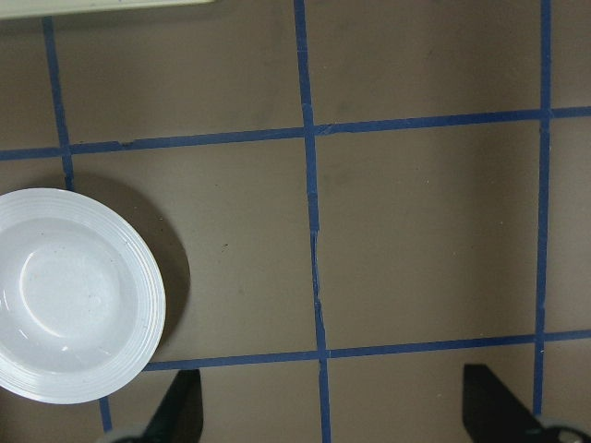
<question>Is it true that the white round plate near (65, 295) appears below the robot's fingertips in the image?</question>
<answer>no</answer>
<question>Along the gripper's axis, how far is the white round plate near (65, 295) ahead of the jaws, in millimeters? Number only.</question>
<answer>284</answer>
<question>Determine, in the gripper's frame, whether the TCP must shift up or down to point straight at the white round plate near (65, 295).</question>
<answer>down</answer>
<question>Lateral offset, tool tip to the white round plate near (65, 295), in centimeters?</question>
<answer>25.6 to the left</answer>
